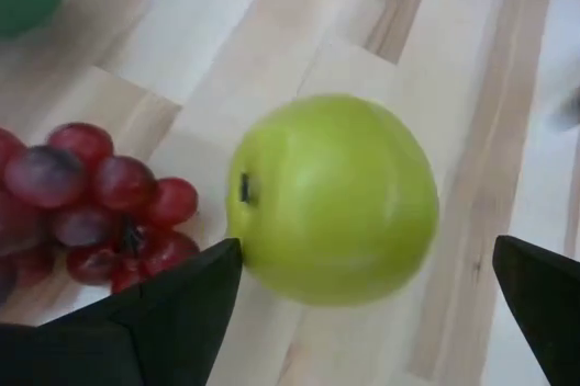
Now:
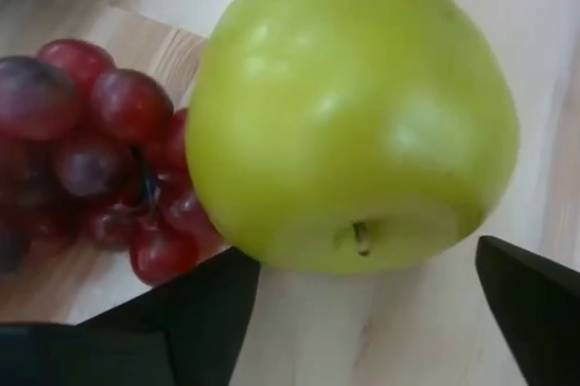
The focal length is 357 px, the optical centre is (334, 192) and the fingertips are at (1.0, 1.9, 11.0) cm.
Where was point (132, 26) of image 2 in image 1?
[112, 87]
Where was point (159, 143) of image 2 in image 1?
[143, 207]
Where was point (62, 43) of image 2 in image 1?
[72, 127]
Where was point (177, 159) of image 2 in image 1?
[156, 220]
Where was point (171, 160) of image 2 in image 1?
[151, 219]
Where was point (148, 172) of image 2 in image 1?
[131, 228]
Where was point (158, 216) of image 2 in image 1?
[139, 262]
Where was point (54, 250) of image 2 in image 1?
[35, 280]
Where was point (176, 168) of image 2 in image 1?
[154, 226]
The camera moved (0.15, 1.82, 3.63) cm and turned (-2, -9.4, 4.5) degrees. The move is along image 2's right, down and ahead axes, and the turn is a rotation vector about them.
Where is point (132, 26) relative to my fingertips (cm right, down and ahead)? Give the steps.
Match in image 1: (112, 87)
Lens distortion: small
Corrected for the turn = (112, 87) rotated by (2, 9.4, -4.5) degrees = (177, 97)
Shift in y = 97 − 26 = 71 px
Pixels from centre = 97 − 192 = -95 px
Depth = (focal length × move down − pixels from centre × move ahead) ÷ shift = (357 × 1.82 − (-95) × 3.63) ÷ 71 = (649.74 − (-344.85)) ÷ 71 = 994.59 ÷ 71 = 14.0 cm
Right of the camera ≈ -8.1 cm
Down from the camera ≈ -6.6 cm
From the fingertips = (right, down, depth) − fingertips = (-8.1, -6.6, 14.0) − (1.0, 1.9, 11.0) = (-9.1, -8.5, 3.0) cm
Between the fingers? no
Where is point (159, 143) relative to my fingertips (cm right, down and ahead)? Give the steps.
Match in image 1: (143, 207)
Lens distortion: small
Corrected for the turn = (143, 207) rotated by (2, 9.4, -4.5) degrees = (214, 206)
Shift in y = 206 − 143 = 63 px
Pixels from centre = 206 − 192 = 14 px
Depth = (focal length × move down − pixels from centre × move ahead) ÷ shift = (357 × 1.82 − 14 × 3.63) ÷ 63 = (649.74 − 50.82) ÷ 63 = 598.92 ÷ 63 = 9.5 cm
Right of the camera = (x − centre x) × depth ÷ focal length = (159 − 334) × 9.5 ÷ 357 = -4.7 cm
Down from the camera = (y − centre y) × depth ÷ focal length = (143 − 192) × 9.5 ÷ 357 = -1.3 cm
From the fingertips = (right, down, depth) − fingertips = (-4.7, -1.3, 9.5) − (1.0, 1.9, 11.0) = (-5.7, -3.2, -1.5) cm
Between the fingers? no
